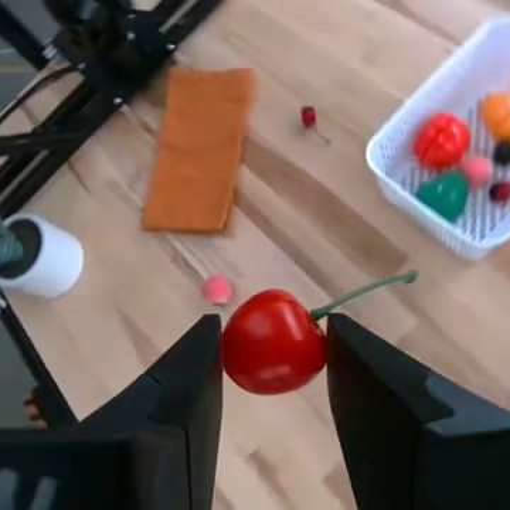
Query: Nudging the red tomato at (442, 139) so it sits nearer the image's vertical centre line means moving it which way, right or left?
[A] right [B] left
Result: [B]
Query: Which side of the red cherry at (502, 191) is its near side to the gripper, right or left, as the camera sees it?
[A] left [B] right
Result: [A]
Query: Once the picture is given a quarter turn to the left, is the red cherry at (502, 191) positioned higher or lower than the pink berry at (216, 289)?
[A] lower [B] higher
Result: [B]
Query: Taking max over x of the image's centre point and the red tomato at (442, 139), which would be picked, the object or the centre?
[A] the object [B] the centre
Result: [A]
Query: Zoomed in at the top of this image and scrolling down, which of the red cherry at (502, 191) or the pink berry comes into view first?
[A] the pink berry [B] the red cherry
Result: [B]
